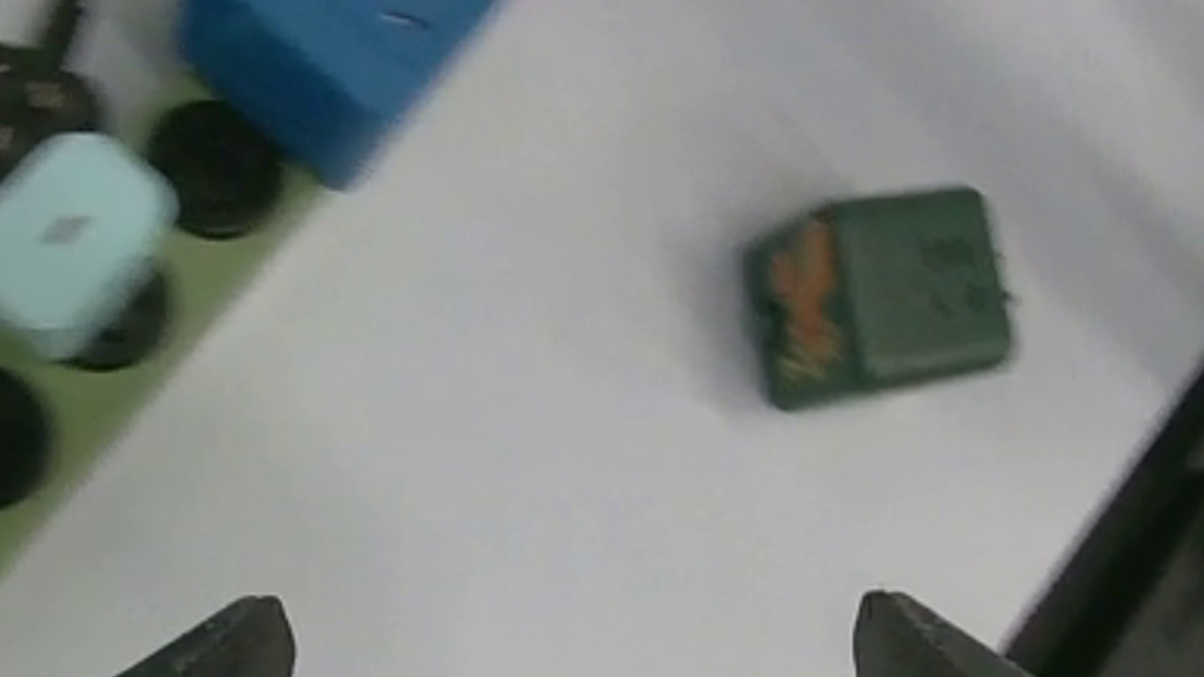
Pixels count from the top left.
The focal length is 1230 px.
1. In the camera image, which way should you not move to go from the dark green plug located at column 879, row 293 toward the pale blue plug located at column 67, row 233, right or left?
right
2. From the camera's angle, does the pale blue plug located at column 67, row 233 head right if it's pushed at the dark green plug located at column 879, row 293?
yes
